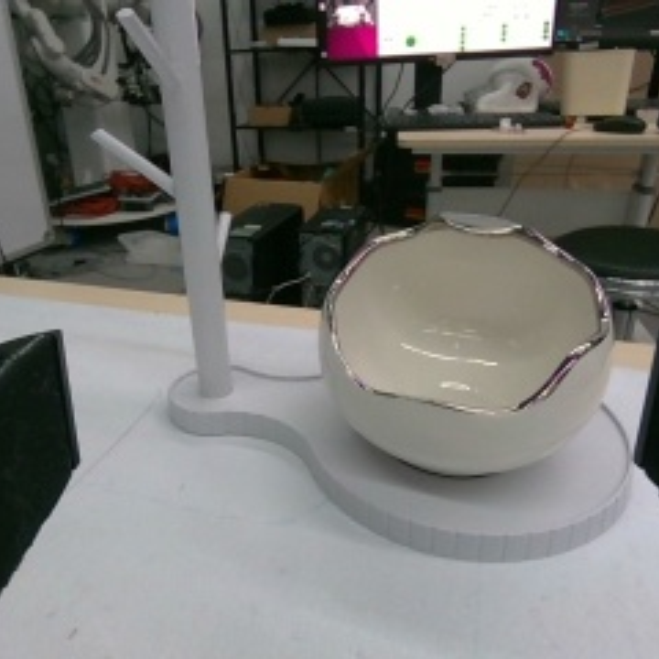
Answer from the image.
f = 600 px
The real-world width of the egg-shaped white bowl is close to 12.3 centimetres.
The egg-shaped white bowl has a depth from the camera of 32.7 centimetres.
